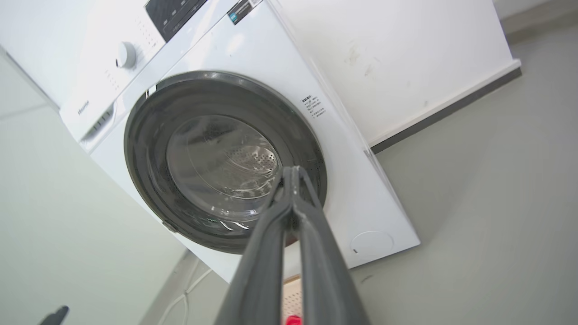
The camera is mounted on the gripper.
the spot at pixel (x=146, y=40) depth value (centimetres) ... 43.8
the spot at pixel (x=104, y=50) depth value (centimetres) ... 45.7
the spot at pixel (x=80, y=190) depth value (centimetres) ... 112.5
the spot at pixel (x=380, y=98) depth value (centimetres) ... 99.2
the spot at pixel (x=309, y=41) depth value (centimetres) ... 91.7
